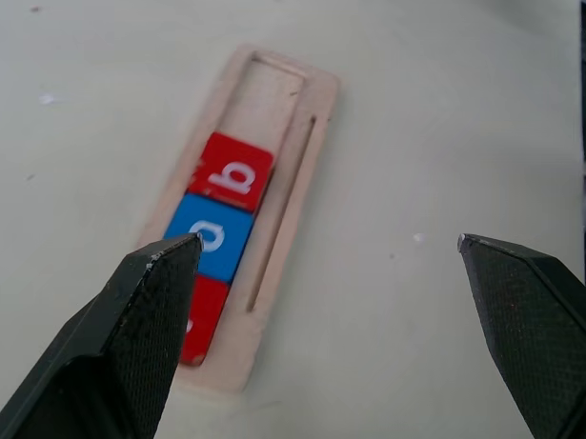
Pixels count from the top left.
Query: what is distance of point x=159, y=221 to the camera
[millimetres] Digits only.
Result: 157
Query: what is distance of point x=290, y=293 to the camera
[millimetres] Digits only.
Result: 160
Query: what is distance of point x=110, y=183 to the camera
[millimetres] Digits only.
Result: 164
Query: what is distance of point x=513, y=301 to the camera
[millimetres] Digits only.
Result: 77
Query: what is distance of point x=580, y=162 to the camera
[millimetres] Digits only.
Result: 217
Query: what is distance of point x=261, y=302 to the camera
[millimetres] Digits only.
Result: 152
